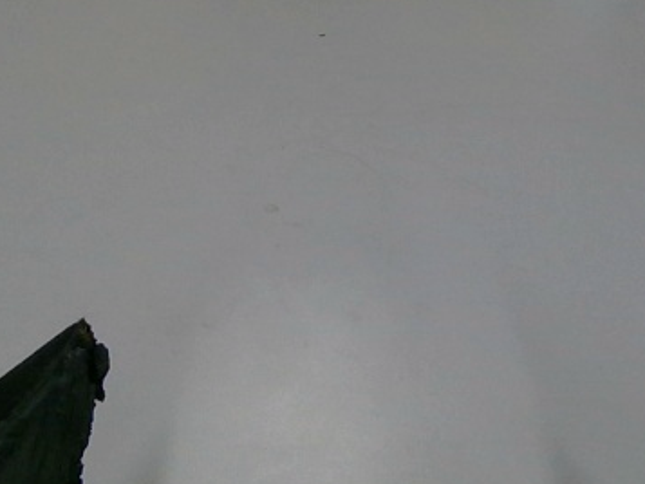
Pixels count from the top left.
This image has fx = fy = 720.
Question: I need to know: is the white table at column 344, row 156 over 60 cm from the camera?
Answer: No.

Question: Out of the spot at pixel column 38, row 441 and the spot at pixel column 452, row 297, which one is the farther away?
Answer: The spot at pixel column 452, row 297.

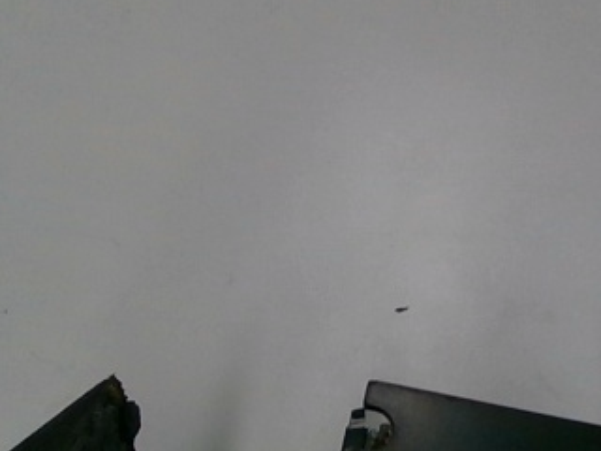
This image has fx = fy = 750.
Question: I need to know: is the white table at column 325, row 72 over 50 cm from the camera?
Answer: No.

Question: Out of the spot at pixel column 171, row 382 and the spot at pixel column 506, row 425, which one is the farther away?
Answer: The spot at pixel column 171, row 382.

